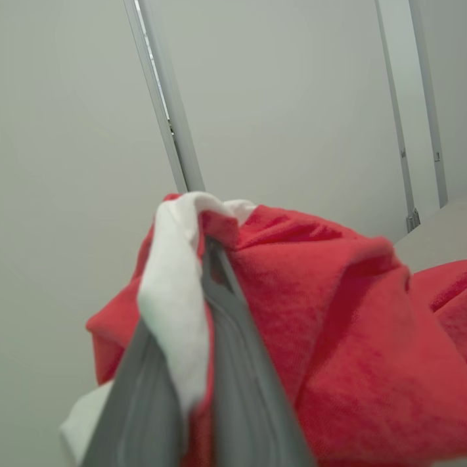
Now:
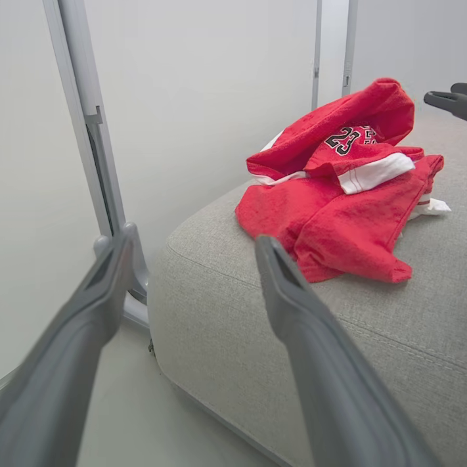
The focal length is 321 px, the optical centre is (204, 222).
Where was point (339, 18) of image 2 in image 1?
[417, 103]
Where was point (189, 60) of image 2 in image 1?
[280, 177]
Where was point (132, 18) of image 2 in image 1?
[233, 160]
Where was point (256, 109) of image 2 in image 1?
[346, 201]
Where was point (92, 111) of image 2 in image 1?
hidden
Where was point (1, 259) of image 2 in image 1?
hidden
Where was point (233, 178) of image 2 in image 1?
hidden
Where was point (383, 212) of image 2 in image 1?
out of view
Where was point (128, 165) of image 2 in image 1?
hidden
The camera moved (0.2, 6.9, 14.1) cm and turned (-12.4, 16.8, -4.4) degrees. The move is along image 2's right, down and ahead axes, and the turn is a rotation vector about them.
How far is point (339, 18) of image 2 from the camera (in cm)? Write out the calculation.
Same point in image 1: (417, 103)
Lens distortion: too large to triangulate
Depth ≈ 123.0 cm
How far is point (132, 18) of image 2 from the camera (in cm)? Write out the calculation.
Same point in image 1: (233, 160)
Lens distortion: too large to triangulate
Depth ≈ 62.7 cm
